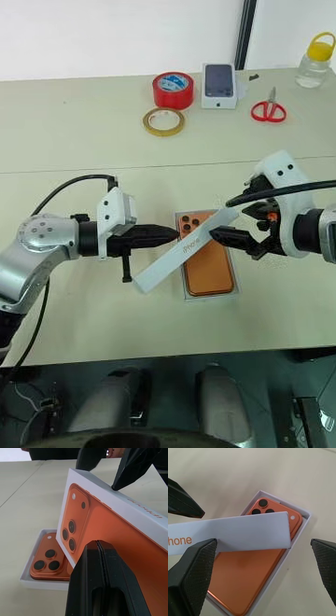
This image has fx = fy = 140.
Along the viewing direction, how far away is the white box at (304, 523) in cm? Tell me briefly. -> Somewhere near 19.6 cm.
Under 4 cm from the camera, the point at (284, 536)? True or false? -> False.
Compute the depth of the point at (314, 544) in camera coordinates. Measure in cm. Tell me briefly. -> Close to 9.7 cm.
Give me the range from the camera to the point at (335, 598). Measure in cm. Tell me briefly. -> Roughly 7.2 cm from the viewpoint.
